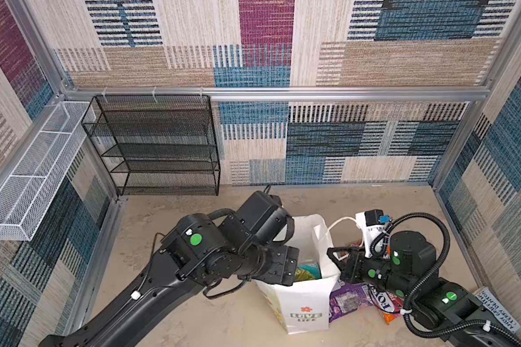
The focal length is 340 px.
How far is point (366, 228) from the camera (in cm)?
66.3
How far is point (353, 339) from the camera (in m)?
0.89
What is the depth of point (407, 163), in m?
1.23
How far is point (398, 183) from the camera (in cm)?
129.4
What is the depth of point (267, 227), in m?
0.46
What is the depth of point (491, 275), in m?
1.00
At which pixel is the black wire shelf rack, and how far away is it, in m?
(158, 144), 1.135 m
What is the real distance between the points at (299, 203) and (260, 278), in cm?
66.6
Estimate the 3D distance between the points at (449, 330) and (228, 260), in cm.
36.9
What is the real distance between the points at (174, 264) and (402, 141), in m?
1.01
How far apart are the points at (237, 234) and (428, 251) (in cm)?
30.9
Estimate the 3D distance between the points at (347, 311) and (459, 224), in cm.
56.5
